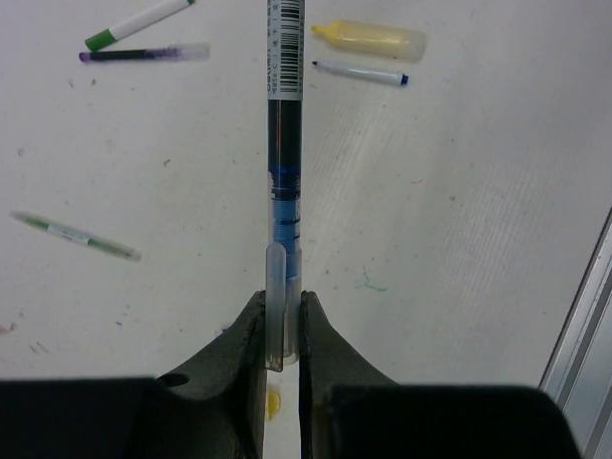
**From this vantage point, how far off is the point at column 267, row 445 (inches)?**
That's 13.0 in.

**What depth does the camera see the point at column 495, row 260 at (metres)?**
0.312 m.

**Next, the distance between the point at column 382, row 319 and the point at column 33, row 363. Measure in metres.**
roughly 0.340 m

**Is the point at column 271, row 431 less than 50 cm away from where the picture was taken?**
Yes.

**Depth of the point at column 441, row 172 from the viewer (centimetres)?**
Roughly 32.8 cm.

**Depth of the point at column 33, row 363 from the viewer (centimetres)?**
That's 38.1 cm.

